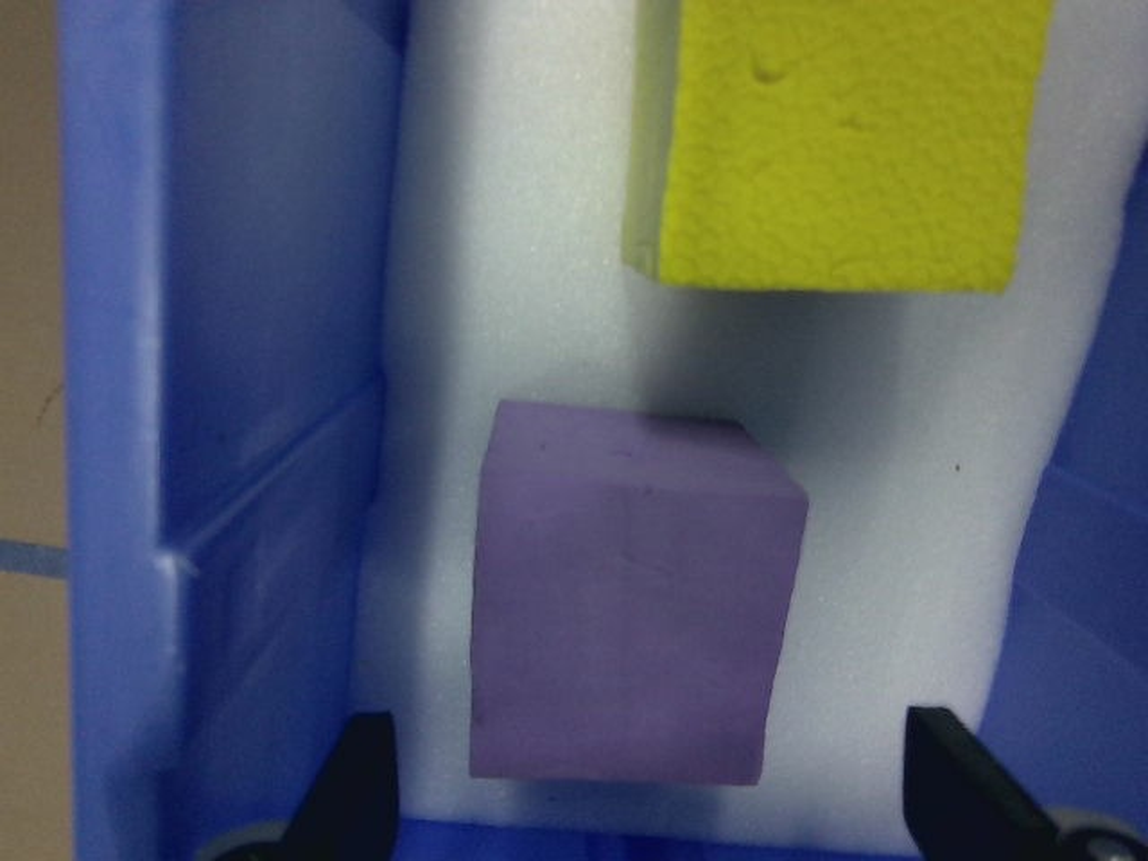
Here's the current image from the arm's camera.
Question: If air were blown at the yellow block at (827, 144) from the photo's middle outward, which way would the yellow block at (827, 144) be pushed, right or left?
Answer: right

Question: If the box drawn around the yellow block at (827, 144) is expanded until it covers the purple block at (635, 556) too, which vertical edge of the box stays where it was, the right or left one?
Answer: right

